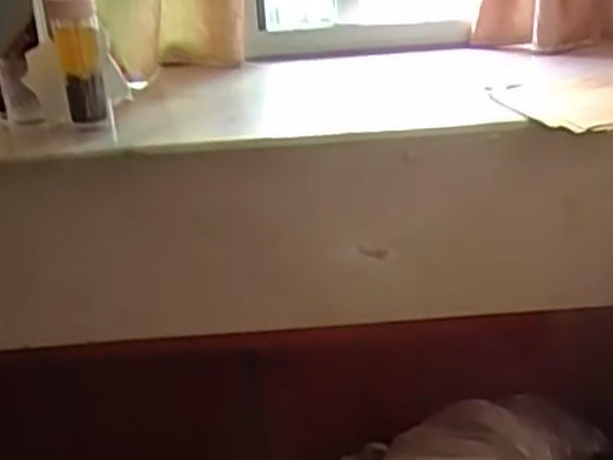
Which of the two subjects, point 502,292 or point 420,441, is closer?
point 420,441

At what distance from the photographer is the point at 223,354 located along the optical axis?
1083 mm

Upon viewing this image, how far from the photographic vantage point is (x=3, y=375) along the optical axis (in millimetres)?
1125

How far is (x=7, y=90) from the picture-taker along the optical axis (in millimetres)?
1053

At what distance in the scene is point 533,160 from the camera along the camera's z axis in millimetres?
1057

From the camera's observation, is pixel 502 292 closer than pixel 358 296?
No

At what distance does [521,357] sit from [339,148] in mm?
428

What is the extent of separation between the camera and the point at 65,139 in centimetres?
103.6

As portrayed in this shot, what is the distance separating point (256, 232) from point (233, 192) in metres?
0.073

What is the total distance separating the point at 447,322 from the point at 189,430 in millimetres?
398

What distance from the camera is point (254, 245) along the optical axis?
42.31 inches

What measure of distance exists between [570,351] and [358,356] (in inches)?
12.32

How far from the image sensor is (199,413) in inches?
44.31

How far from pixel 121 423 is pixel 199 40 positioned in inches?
24.09

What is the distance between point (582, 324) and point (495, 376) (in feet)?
0.525

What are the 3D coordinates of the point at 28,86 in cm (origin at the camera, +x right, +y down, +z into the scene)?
(-35.5, -18.3, 102.3)

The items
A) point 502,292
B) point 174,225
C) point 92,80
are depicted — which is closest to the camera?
point 92,80

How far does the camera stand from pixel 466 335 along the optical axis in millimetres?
1123

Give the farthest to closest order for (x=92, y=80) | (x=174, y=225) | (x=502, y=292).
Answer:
(x=502, y=292)
(x=174, y=225)
(x=92, y=80)

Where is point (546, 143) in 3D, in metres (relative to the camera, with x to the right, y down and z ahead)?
(0.311, -0.112, 1.030)

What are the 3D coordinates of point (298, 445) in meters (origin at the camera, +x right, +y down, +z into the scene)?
(-0.012, 0.312, 1.148)

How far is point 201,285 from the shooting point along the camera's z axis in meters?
1.132

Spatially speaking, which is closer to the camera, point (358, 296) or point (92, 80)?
point (92, 80)
